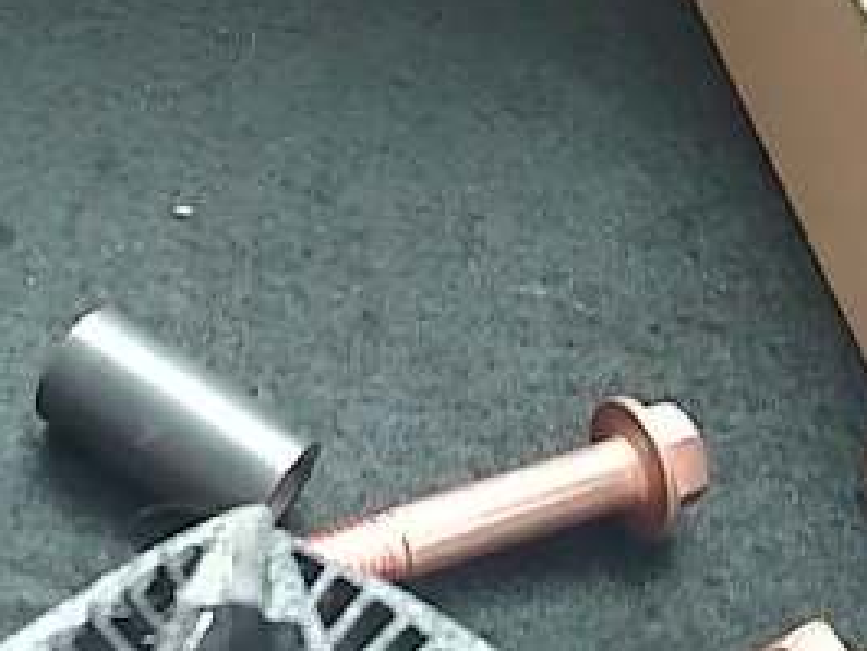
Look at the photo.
Pick the item nearer the photo's left edge: the dark cylindrical metal sleeve at 171,413 or the copper-coloured metal bolts at 505,505? Answer: the dark cylindrical metal sleeve
In a photo editor, should I drag the dark cylindrical metal sleeve at 171,413 left or right to bring it horizontally closer to the copper-coloured metal bolts at 505,505? Answer: right
